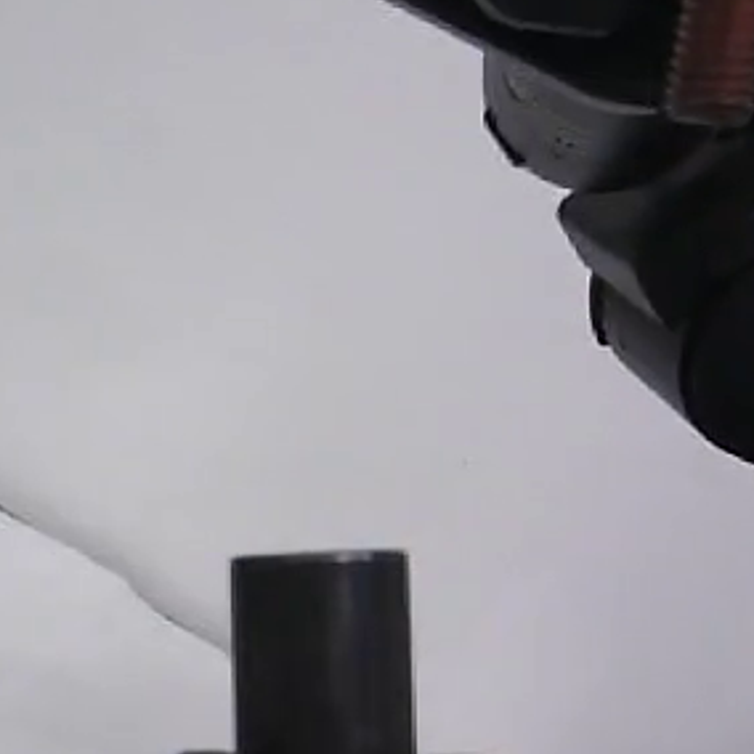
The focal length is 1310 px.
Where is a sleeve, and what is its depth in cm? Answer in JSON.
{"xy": [322, 691], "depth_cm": 11.3}
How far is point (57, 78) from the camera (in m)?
0.74
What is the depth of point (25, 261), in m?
0.78
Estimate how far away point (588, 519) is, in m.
0.73
